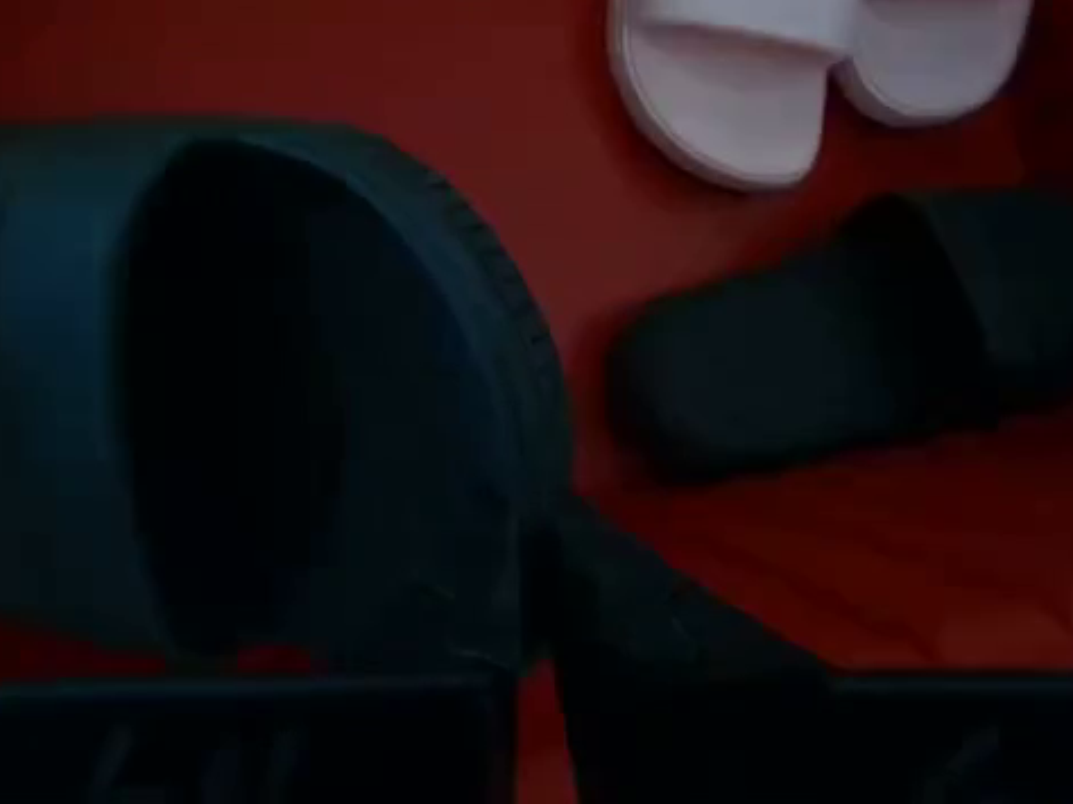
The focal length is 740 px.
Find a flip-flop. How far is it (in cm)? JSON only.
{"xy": [723, 53], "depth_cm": 30.2}
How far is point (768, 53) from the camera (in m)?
0.30
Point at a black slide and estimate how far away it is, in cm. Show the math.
Location: (931, 327)
Edges: (838, 230), (884, 440)
Span in the image = √((884 - 838)² + (440 - 230)²) = 215 px
Physical span ≈ 9.4 cm
Distance = focal length × physical span / span in the image = 740 × 9.4 / 215 = 32.4 cm
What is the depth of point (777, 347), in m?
0.31
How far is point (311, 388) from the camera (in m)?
0.14
